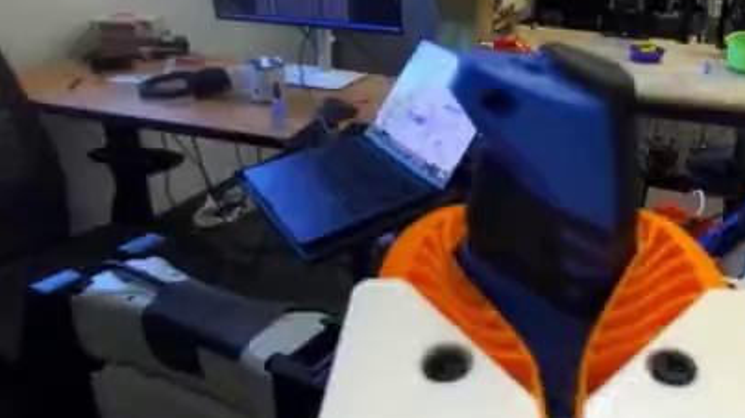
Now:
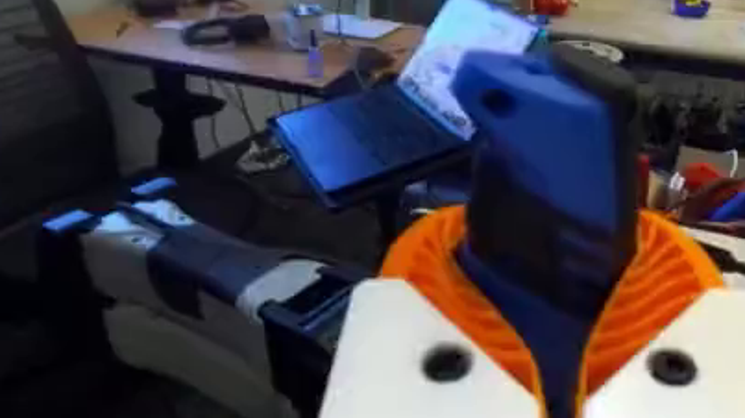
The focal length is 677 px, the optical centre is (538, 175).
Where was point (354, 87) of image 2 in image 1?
[321, 138]
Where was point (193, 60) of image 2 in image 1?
[151, 114]
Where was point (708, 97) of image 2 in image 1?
[666, 139]
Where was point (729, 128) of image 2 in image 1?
[688, 169]
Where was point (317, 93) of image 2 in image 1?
[282, 145]
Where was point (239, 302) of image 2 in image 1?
[244, 356]
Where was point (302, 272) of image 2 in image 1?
[306, 324]
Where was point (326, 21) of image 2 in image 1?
[288, 73]
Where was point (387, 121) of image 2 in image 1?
[358, 170]
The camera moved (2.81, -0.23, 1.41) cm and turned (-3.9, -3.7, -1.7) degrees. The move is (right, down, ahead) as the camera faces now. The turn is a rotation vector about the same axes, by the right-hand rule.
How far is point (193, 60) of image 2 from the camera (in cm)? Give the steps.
Match in image 1: (151, 114)
Lens distortion: small
Corrected for the turn = (151, 114) rotated by (3.9, 3.7, 1.7) degrees = (206, 59)
Disparity in x = 206 - 193 = 13 px
Pixels from centre = 206 - 538 = -332 px
Depth = (focal length × move right - pixels from centre × move ahead) / disparity = (677 × 2.81 - (-332) × 1.41) / 13 = (1902.37 - (-468.12)) / 13 = 2370.49 / 13 = 182.3 cm
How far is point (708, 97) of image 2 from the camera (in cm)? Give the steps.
Match in image 1: (666, 139)
Lens distortion: small
Corrected for the turn = (666, 139) rotated by (3.9, 3.7, 1.7) degrees = (715, 96)
Disparity in x = 715 - 708 = 7 px, too small to triangulate
Estimated depth ≈ 337.9 cm
